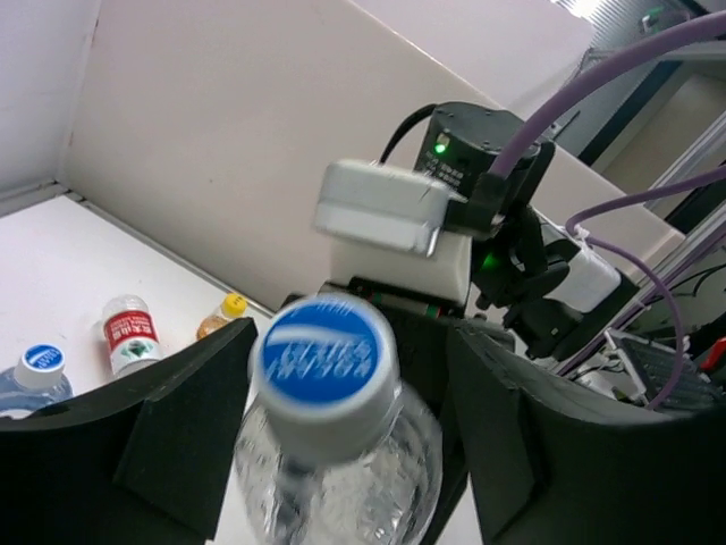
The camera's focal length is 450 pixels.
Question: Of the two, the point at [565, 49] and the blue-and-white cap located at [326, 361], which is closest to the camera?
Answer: blue-and-white cap located at [326, 361]

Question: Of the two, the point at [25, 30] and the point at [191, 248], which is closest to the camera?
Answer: point at [25, 30]

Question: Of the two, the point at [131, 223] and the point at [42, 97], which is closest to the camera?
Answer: point at [42, 97]

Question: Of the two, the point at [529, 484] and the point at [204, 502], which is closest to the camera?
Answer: point at [529, 484]

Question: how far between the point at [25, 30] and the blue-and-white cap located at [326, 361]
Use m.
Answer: 0.814

